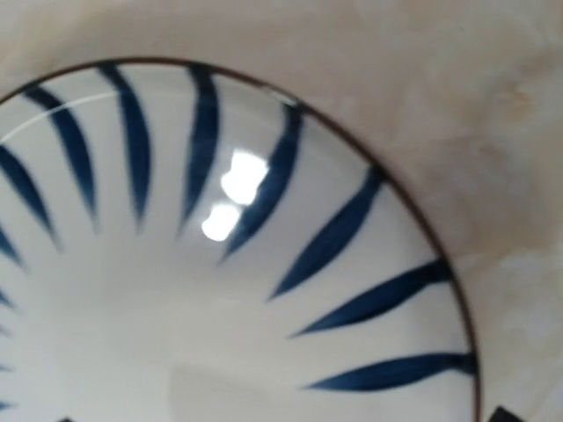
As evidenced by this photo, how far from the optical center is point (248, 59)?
0.155 metres

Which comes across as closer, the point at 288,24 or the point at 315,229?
the point at 315,229

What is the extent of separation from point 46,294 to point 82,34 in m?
0.099

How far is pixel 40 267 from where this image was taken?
140 millimetres

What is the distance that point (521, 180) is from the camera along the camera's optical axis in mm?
148

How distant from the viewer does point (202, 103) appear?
0.129m

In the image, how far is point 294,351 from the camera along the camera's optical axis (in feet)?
0.426

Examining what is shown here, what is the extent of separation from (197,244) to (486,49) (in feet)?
0.403

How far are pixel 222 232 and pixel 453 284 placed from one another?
82 millimetres

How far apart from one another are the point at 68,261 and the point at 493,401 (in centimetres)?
15.7

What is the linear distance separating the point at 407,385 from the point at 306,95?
0.328 ft

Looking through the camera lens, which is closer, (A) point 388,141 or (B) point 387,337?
(B) point 387,337

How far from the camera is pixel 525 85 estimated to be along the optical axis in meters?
0.148

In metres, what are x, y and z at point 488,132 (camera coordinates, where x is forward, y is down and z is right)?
(0.149, -0.028, 0.075)

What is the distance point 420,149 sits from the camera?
151 mm

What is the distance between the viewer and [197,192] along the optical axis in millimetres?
132

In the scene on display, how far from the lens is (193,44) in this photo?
0.157 metres

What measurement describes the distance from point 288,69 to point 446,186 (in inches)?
2.70

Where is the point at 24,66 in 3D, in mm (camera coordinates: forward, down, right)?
(162, -59, -102)

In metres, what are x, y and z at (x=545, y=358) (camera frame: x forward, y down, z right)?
(0.146, 0.054, 0.099)

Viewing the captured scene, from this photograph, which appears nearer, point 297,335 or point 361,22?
point 297,335
